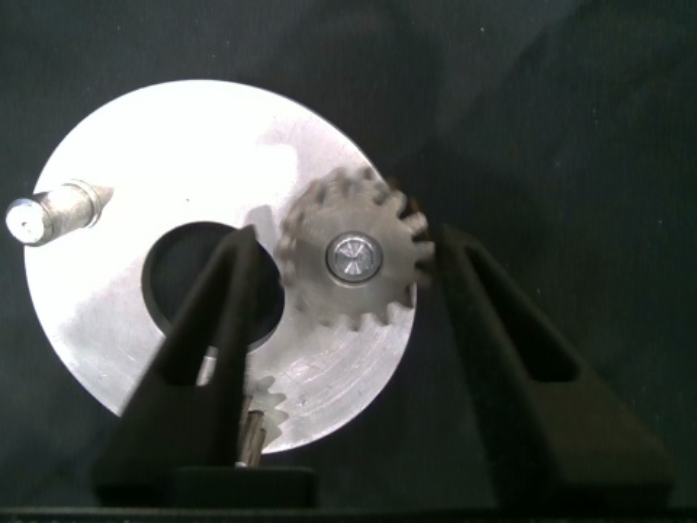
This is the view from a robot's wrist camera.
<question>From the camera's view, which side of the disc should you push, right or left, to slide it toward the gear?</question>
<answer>left</answer>
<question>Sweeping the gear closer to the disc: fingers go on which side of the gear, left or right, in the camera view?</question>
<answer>right</answer>
